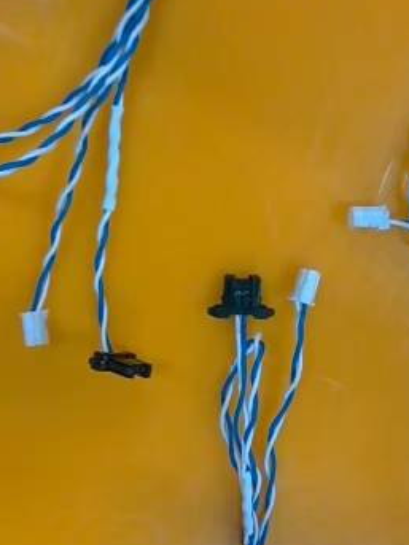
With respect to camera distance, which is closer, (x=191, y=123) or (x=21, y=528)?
(x=191, y=123)

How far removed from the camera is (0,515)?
0.17 m

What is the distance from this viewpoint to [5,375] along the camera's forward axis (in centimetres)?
15.5

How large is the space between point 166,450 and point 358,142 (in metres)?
0.09

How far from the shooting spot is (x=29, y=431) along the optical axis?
15.9 cm

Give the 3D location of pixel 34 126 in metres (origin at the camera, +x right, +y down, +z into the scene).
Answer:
(-0.038, -0.032, 0.138)

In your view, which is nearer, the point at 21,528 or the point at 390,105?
the point at 390,105

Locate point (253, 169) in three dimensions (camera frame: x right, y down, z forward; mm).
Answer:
(11, -24, 146)

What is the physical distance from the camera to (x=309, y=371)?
16.0 centimetres

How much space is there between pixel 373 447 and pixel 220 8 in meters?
0.12

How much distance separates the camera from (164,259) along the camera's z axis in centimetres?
15.0

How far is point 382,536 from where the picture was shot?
176 millimetres

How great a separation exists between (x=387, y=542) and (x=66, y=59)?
5.99 inches

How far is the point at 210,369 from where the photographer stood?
0.16 m

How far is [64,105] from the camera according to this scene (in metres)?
0.14

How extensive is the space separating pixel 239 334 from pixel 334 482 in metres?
0.05

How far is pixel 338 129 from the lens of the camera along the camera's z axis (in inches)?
5.70

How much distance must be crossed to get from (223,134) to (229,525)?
105 mm

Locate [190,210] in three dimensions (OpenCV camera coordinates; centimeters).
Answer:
(-0.4, -1.4, 14.7)

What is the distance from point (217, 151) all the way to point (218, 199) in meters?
0.01
